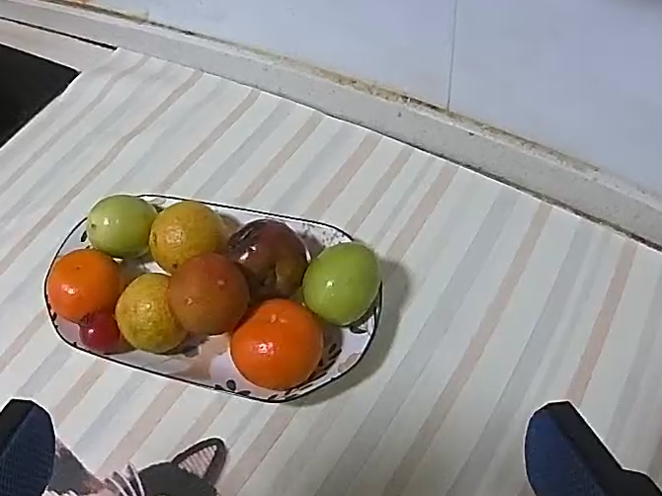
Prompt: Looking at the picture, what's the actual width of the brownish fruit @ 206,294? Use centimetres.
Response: ~5.3 centimetres

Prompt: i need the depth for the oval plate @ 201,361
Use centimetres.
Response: ~45.3 centimetres

